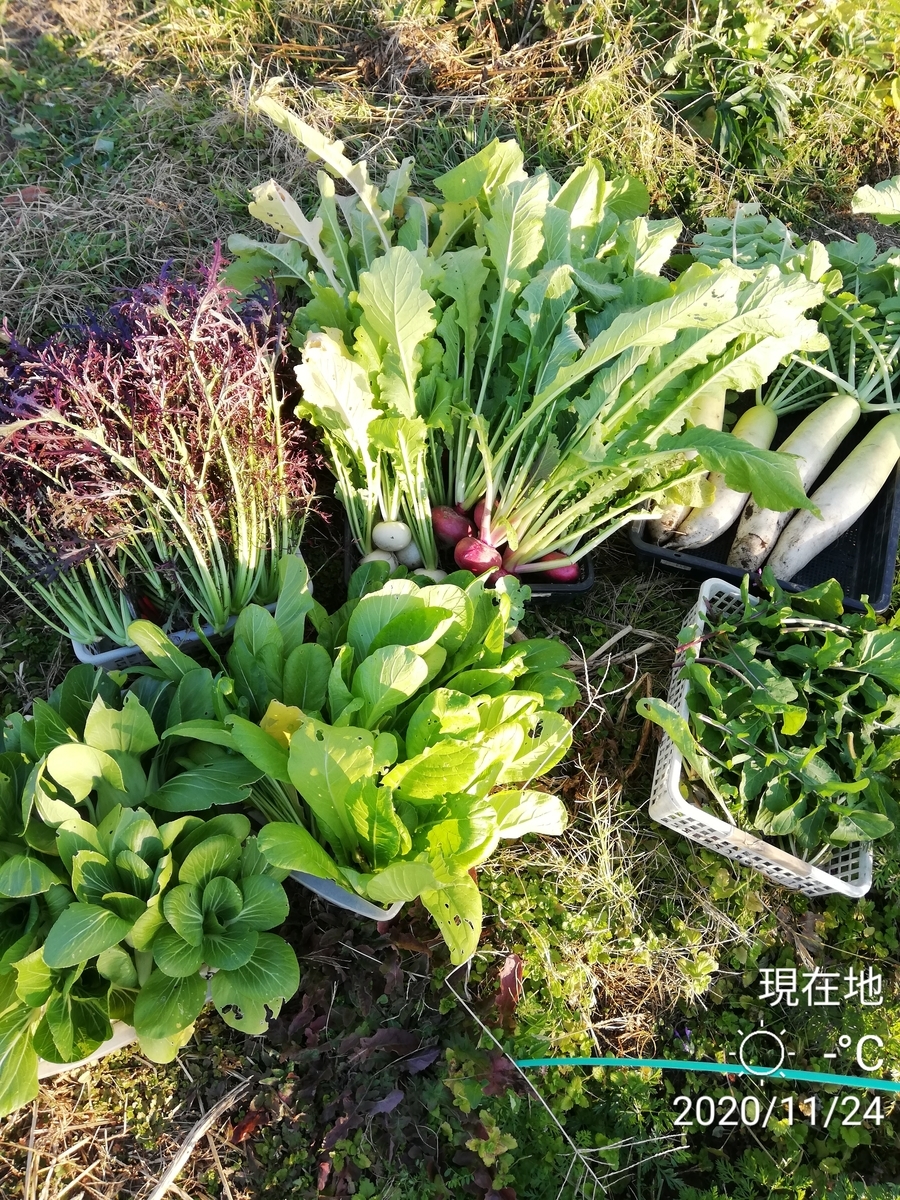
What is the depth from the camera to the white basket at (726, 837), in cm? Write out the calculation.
Opposite edges: (699, 589), (861, 898)
Physical size across the line of sight ≈ 38.5 cm
Size in pixels = √((861 - 699)² + (898 - 589)²) = 349 px
Focal length ≈ 900 px
Depth = focal length × physical size / size in pixels = 900 × 38.5 / 349 = 99.3 cm
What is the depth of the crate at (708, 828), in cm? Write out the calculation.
Opposite edges: (701, 584), (863, 897)
Physical size across the line of sight ≈ 38.9 cm
Size in pixels = √((863 - 701)² + (897 - 584)²) = 352 px
Depth = focal length × physical size / size in pixels = 900 × 38.9 / 352 = 99.5 cm
